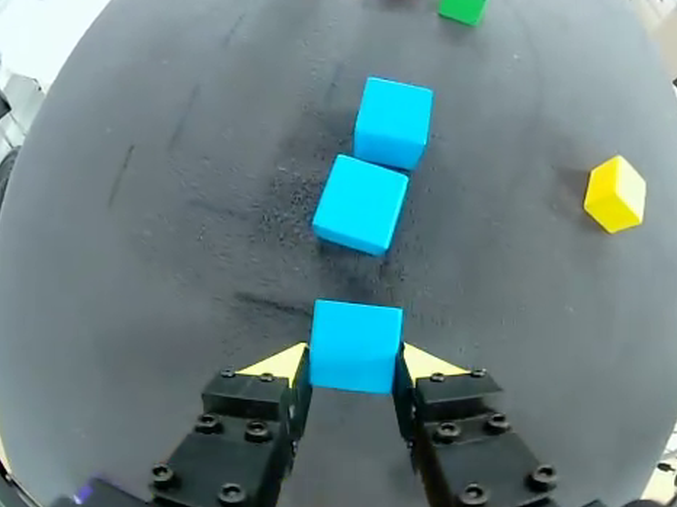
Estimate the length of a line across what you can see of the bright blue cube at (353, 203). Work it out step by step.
Actual size ≈ 3.0 cm
Edge pixels: (322, 193), (397, 217)
Size in pixels = √((397 - 322)² + (217 - 193)²) = 79 px
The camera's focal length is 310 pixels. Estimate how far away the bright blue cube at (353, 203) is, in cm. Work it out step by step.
Depth = focal length × actual size / size in pixels = 310 × 3.0 / 79 = 11.8 cm
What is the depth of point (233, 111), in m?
0.155
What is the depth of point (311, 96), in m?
0.157
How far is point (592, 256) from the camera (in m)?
0.143
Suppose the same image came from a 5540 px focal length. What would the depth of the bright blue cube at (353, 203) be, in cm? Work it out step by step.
Depth = focal length × actual size / size in pixels = 5540 × 3.0 / 79 = 210.4 cm
